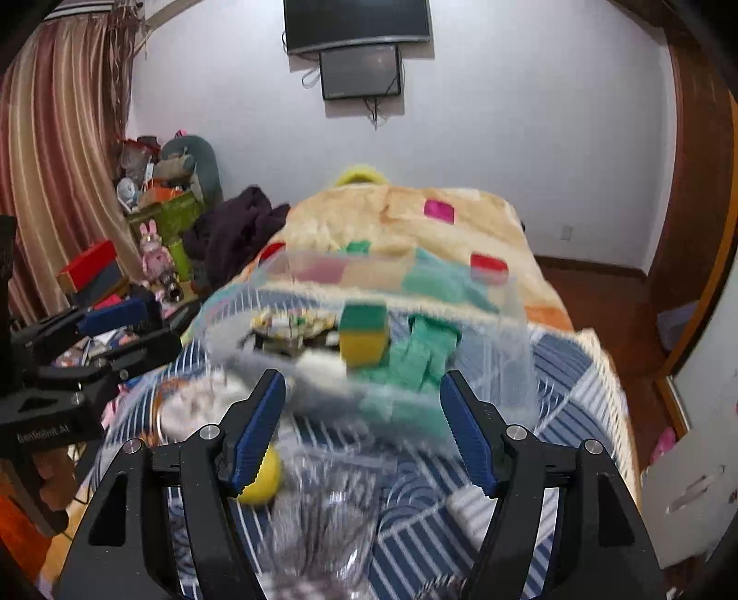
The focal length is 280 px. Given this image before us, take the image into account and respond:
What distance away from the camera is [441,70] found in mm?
1013

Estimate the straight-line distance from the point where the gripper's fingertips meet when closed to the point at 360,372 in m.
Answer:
0.08

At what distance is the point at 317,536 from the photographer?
0.13 meters

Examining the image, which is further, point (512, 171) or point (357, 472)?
point (512, 171)

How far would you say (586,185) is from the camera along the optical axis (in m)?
1.18

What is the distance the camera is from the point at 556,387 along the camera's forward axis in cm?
21.3

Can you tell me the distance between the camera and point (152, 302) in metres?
0.67

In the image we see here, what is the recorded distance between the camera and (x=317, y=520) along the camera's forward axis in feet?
0.43

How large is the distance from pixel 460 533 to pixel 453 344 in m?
0.16

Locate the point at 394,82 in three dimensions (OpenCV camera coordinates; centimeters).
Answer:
(16.0, -107.5, 104.8)

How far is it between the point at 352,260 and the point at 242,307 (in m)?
0.13

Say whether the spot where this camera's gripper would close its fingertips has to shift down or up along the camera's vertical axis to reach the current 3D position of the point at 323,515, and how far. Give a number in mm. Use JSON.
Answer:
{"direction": "down", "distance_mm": 87}

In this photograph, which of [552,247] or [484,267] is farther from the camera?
[552,247]

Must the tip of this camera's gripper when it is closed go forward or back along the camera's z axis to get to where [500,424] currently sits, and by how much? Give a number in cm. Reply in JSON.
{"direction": "back", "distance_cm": 5.2}

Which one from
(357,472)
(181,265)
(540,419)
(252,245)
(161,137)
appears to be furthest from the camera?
(161,137)

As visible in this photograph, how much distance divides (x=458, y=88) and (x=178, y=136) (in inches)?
67.45

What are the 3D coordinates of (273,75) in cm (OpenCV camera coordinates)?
(-47.7, -127.2, 112.4)

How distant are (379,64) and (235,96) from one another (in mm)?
852

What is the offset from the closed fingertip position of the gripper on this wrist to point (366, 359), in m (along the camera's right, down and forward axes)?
(0.003, 0.001, 0.073)

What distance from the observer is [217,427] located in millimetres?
72

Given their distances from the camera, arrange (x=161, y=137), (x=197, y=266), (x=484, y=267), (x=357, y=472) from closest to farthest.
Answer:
1. (x=357, y=472)
2. (x=484, y=267)
3. (x=197, y=266)
4. (x=161, y=137)

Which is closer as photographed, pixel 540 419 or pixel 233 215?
pixel 540 419

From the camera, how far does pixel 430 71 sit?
102.7cm

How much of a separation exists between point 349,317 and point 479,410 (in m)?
0.14

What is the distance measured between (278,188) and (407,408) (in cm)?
168.0

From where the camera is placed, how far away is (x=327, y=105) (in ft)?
4.02

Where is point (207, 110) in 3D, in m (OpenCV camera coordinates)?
(-0.946, -1.218, 1.261)
